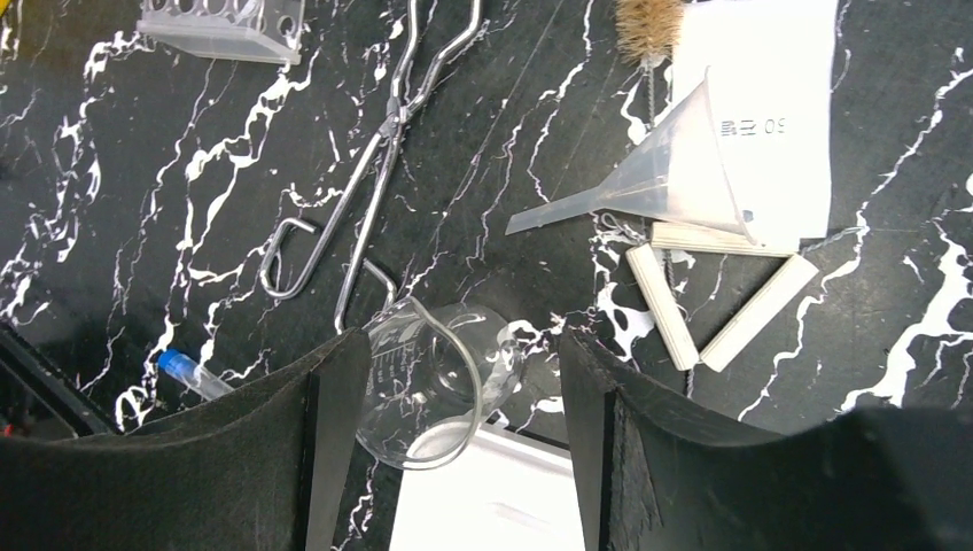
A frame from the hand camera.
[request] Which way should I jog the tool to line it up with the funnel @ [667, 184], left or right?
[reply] Right.
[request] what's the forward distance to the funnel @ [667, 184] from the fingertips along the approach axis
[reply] 62mm.
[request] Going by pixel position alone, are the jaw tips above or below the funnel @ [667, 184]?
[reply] Below.
